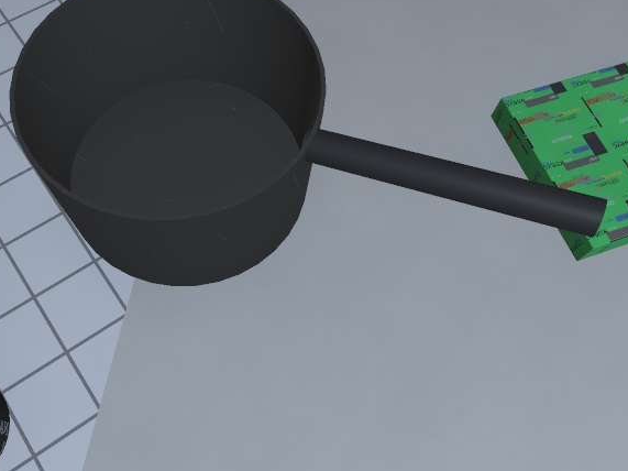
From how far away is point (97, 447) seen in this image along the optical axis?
0.383m

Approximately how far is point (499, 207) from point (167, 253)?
204mm

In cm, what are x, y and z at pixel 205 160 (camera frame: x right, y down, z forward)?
(-9.0, -6.2, 48.2)

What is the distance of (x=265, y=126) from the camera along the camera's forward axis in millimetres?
501

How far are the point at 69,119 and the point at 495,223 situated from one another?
0.345m

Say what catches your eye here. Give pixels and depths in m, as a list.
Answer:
- box (617,146): 0.495 m
- pot (209,128): 0.496 m

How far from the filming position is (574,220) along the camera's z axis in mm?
330

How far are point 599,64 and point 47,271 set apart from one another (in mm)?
512

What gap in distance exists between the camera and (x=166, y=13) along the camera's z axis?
0.449m

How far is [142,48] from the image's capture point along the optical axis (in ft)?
1.545

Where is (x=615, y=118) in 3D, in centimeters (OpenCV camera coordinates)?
(24.5, -9.5, 50.8)

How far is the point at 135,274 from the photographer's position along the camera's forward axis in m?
0.429

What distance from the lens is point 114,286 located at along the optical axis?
1.420 feet

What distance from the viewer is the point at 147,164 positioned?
0.475 meters
